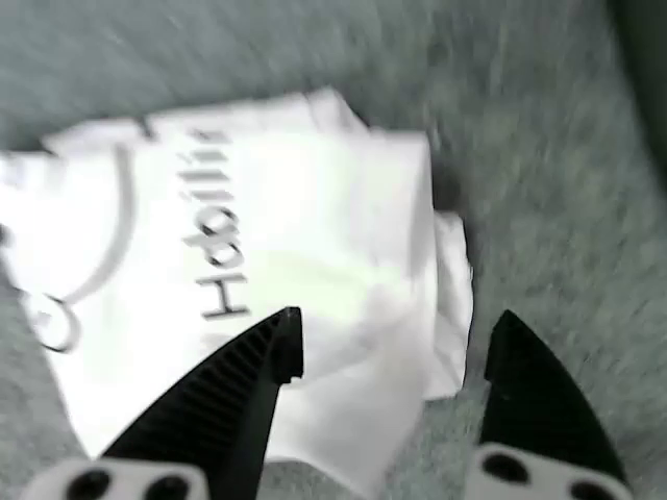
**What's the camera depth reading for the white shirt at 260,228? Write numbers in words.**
Nineteen centimetres.

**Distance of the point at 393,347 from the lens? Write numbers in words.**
Twenty-one centimetres.

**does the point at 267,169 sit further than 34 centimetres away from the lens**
No.

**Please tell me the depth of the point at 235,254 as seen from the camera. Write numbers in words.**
Nineteen centimetres.

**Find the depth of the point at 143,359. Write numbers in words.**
Twenty-one centimetres.

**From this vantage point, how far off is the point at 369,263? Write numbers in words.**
Twenty centimetres.

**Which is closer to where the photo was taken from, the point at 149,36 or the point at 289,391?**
The point at 149,36.

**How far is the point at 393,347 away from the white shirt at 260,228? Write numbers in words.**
Eight centimetres.

